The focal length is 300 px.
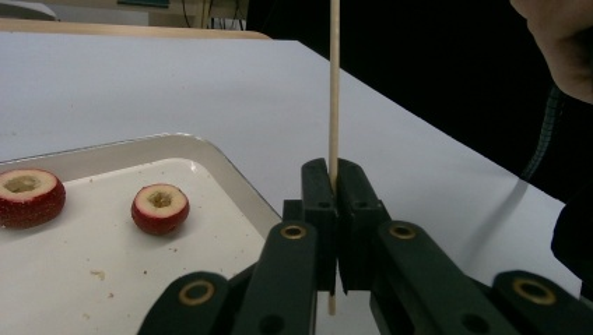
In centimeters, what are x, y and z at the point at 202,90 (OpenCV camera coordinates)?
(-9.9, -8.2, 32.2)

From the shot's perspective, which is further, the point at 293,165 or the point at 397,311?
the point at 293,165

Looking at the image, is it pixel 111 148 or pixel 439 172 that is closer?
pixel 111 148

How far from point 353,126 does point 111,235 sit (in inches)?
10.79

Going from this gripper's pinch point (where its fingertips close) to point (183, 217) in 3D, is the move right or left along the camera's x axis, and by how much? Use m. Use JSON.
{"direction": "left", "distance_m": 0.073}

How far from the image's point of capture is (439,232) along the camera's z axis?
0.820ft

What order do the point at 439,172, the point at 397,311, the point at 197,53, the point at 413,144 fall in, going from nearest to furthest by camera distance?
1. the point at 397,311
2. the point at 439,172
3. the point at 413,144
4. the point at 197,53

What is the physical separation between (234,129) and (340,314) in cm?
18.3

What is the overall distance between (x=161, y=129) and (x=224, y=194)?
0.294 ft

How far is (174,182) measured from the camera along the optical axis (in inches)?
8.05

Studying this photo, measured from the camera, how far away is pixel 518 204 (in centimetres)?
32.5

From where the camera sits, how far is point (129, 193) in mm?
187

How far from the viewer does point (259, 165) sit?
0.822 ft

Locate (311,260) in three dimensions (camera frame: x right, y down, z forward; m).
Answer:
(0.003, 0.019, 0.061)

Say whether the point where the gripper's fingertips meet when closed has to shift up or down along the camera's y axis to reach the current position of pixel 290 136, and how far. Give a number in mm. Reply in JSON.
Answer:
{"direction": "up", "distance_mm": 37}

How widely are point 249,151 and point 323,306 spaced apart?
0.464 ft

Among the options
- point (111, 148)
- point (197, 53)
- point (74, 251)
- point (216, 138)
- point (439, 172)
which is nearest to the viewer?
point (74, 251)

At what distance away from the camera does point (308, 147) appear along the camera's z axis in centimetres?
29.4

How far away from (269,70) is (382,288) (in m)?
0.39

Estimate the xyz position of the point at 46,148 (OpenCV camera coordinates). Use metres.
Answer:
(-0.165, -0.012, 0.199)

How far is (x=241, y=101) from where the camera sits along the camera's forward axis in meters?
0.33

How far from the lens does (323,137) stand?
318mm

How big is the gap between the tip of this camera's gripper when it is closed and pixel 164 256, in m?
0.10

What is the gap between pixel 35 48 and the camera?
0.29m

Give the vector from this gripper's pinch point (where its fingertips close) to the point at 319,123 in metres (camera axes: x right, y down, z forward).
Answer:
(0.017, -0.055, 0.227)

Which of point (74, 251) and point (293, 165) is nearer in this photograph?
point (74, 251)

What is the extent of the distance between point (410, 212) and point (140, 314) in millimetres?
210
